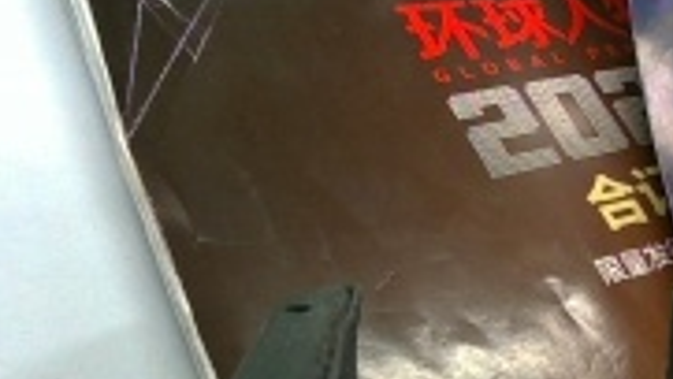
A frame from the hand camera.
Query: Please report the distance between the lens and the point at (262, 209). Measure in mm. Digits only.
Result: 147
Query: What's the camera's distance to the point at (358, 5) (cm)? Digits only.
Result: 18.5
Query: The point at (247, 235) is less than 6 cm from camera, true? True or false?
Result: False.
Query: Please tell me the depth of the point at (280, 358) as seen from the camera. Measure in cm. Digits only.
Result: 8.1
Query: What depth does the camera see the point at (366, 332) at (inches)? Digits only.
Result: 5.4
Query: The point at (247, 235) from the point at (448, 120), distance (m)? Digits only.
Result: 0.052
